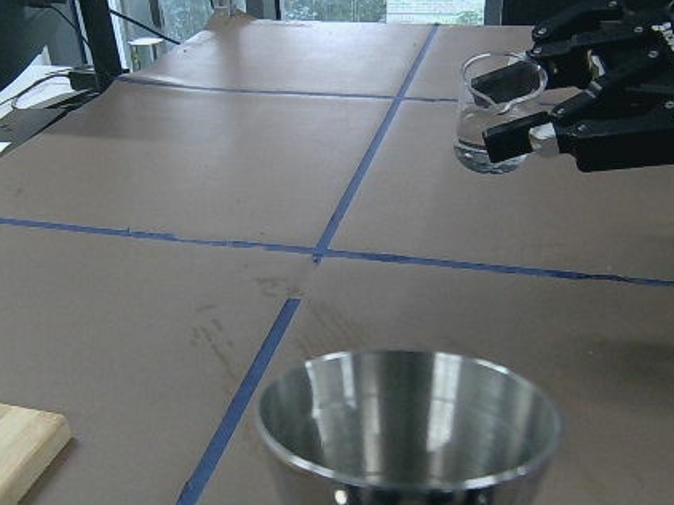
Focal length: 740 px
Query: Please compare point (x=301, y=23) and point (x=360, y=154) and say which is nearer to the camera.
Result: Point (x=360, y=154).
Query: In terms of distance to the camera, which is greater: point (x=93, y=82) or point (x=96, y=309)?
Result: Point (x=93, y=82).
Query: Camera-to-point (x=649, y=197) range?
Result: ~682 millimetres.
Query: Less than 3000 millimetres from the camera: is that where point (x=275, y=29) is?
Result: Yes.
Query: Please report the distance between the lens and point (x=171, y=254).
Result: ~622 millimetres.
